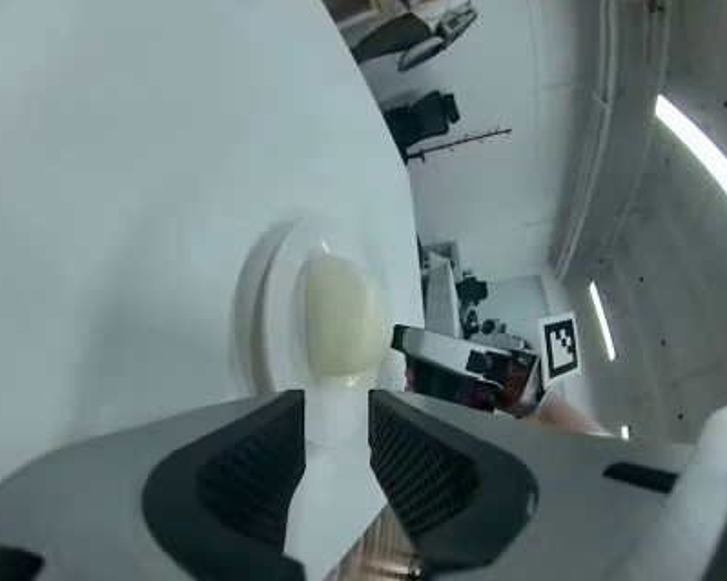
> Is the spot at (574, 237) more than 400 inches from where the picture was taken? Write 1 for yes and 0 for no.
0
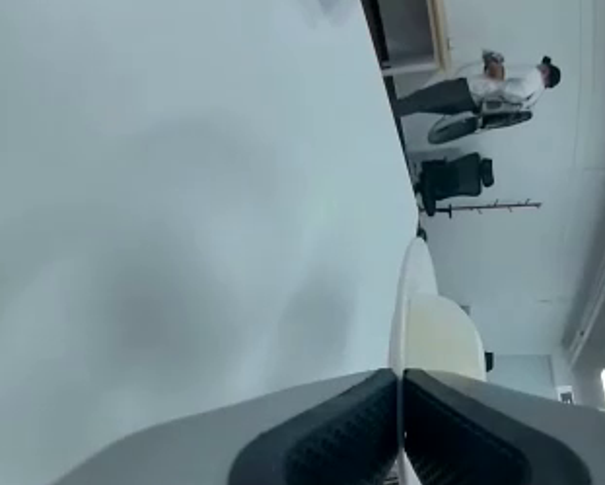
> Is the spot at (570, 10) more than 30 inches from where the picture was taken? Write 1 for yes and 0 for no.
1
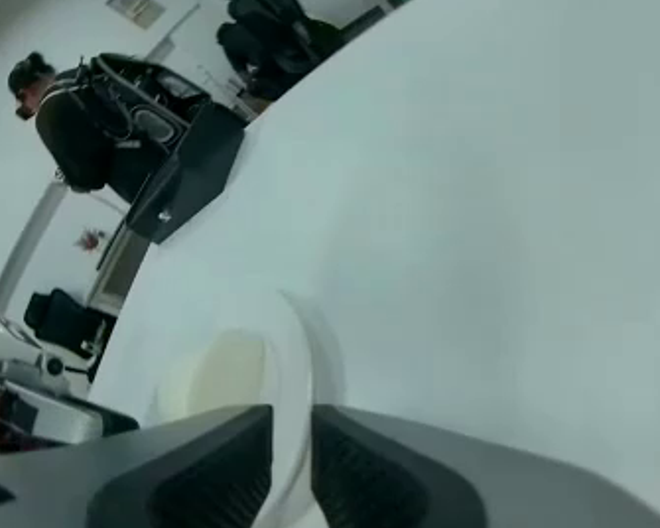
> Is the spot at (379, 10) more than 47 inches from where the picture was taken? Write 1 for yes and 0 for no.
1
